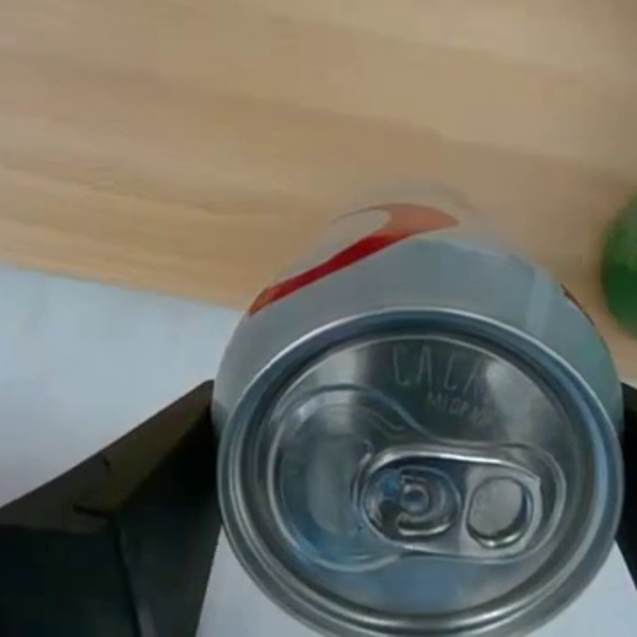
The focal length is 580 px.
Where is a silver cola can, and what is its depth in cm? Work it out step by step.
Location: (420, 397)
Edges: (213, 412), (621, 412)
Size in pixels = 621 − 213 = 408 px
True size ≈ 5.8 cm
Depth = focal length × true size ÷ size in pixels = 580 × 5.8 ÷ 408 = 8.2 cm
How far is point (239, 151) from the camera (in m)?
0.205
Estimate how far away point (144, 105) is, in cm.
20.2
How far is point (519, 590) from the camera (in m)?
0.084
